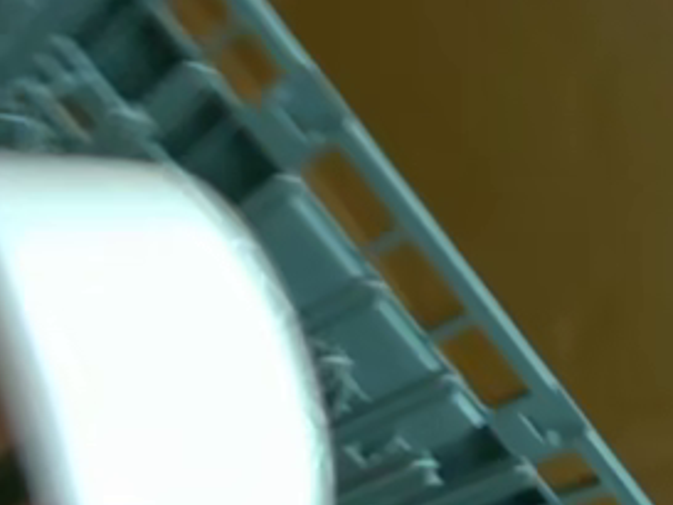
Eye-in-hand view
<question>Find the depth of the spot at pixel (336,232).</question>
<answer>37.1 cm from the camera.</answer>
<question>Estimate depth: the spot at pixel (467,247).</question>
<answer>50.6 cm.</answer>
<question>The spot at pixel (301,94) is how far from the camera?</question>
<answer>Estimated at 34.9 cm.</answer>
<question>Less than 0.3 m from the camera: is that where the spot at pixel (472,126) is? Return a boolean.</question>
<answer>False</answer>
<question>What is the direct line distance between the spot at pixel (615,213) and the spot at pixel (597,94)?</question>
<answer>Looks like 6.9 cm.</answer>
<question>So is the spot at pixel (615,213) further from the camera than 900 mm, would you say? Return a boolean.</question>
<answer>False</answer>
